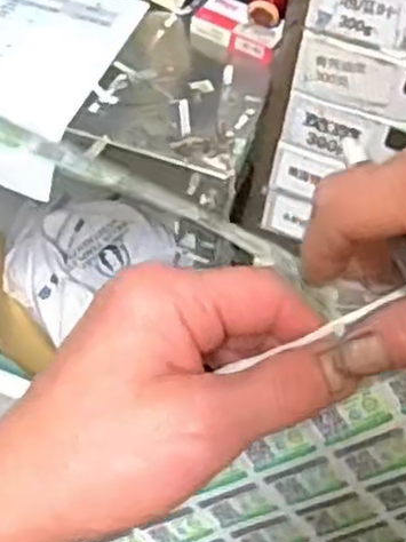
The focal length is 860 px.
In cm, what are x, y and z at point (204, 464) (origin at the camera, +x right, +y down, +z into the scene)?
(0.0, 5.4, 25.0)

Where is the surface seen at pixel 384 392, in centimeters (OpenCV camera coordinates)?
(5.8, 3.8, 28.4)

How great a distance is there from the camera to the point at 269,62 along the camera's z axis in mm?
614

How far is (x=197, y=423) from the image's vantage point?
9.84 inches

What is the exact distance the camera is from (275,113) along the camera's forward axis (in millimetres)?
633

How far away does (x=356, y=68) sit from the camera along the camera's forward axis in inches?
22.28

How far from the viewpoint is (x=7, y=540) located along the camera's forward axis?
0.25 m

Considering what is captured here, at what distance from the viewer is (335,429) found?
294 mm

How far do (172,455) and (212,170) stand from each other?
0.33m

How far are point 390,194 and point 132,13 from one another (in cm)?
44.5

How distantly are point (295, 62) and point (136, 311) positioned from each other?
0.38 m

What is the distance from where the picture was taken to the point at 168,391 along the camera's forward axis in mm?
250

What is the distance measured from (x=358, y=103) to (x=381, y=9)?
0.247ft

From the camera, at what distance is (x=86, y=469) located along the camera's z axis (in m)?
0.25

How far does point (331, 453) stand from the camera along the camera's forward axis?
0.30 meters

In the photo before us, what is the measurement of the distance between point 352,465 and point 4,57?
1.351ft

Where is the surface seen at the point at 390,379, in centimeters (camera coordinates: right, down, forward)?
(5.9, 3.4, 28.3)
